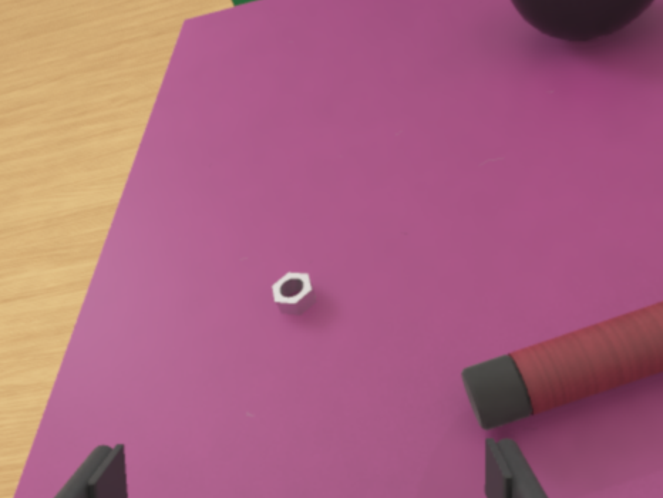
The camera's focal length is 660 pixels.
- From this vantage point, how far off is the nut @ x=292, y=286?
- approximately 9.1 inches
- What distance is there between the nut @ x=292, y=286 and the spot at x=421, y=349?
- approximately 2.1 inches
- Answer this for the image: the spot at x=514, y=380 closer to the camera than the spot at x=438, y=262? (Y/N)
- Y
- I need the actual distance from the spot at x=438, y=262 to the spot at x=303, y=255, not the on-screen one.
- approximately 2.0 inches
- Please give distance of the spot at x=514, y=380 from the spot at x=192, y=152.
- approximately 7.9 inches
